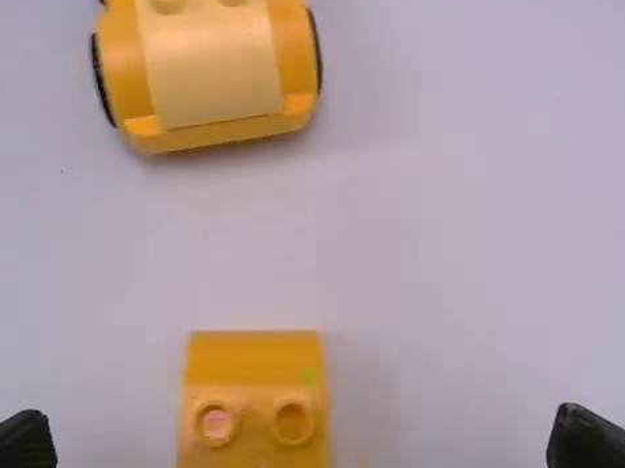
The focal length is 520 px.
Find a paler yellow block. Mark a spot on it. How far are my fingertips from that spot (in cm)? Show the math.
Where the fingertips would meet: pixel (299, 436), depth: about 9.5 cm
Paler yellow block: pixel (251, 462), depth: about 10.2 cm
Ahead = object depth - fingertip depth = 10.2 - 9.5 = 0.7 cm
Right of the fingertips: about -0.9 cm
Down from the fingertips: about 0.8 cm
Distance = sqrt(ahead^2 + right^2 + down^2) = sqrt(0.7^2 + (-0.9)^2 + 0.8^2) = 1.4 cm
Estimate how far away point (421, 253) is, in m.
0.15
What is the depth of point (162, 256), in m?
0.14
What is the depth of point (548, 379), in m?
0.14
